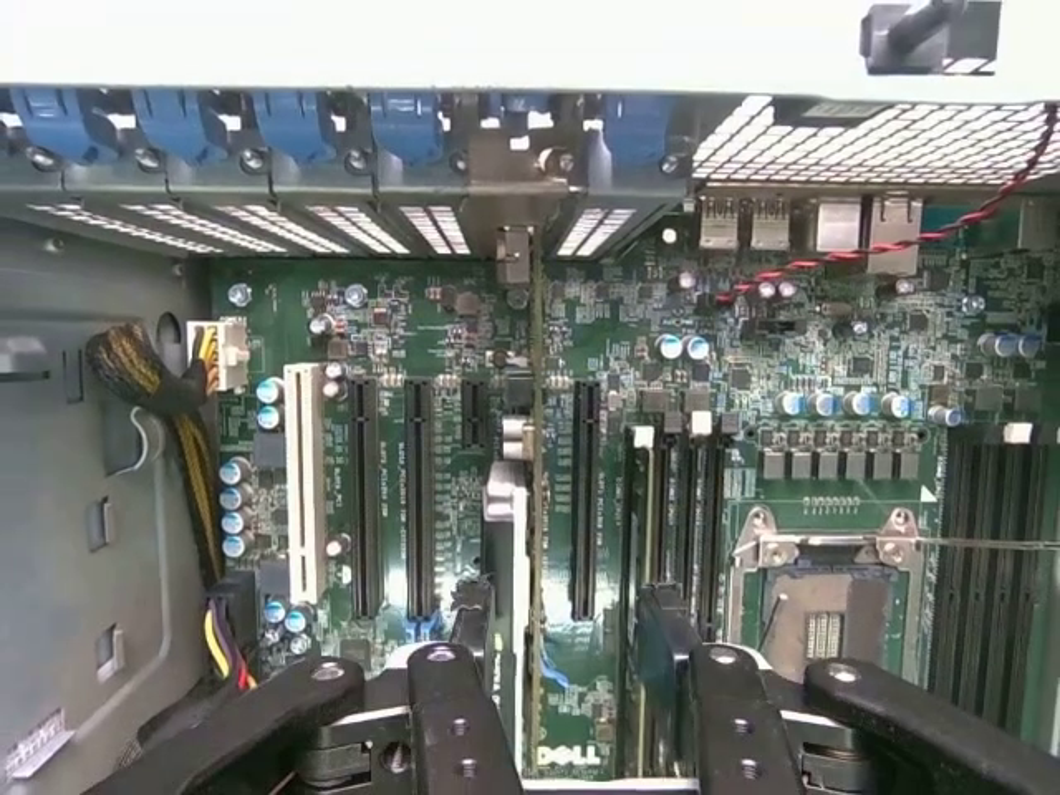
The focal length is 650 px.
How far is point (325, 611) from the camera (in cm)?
24.7
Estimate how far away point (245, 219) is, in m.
0.160
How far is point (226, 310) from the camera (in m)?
0.237
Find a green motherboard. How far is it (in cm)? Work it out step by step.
Position in the image: (741, 448)
Opposite edges: (244, 518), (1046, 477)
Span in pixels = √((1046 − 244)² + (518 − 477)²) = 803 px
Actual span ≈ 30.6 cm
Depth = focal length × actual span / span in pixels = 650 × 30.6 / 803 = 24.8 cm
